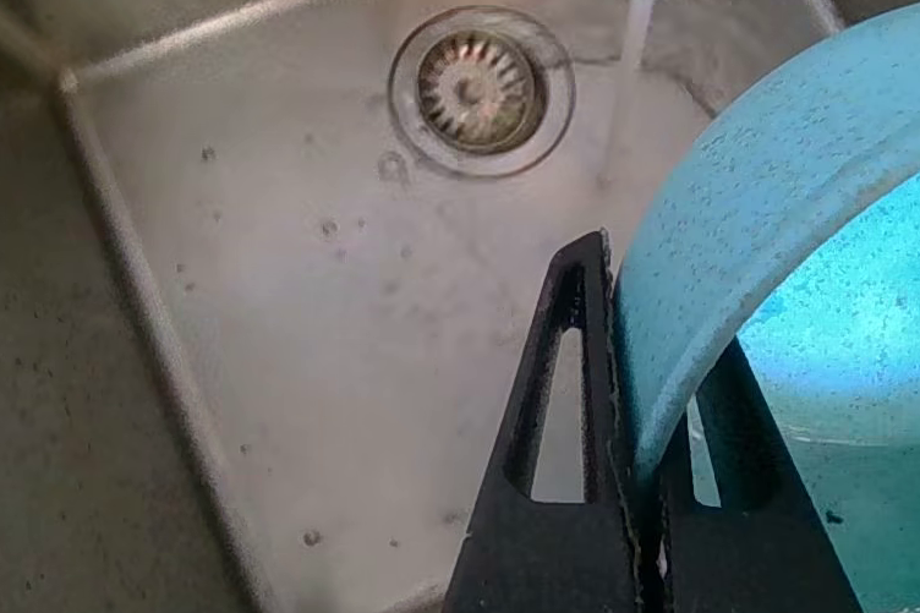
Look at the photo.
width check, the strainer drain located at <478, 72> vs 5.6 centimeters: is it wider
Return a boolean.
true

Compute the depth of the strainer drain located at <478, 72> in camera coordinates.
51.3 centimeters

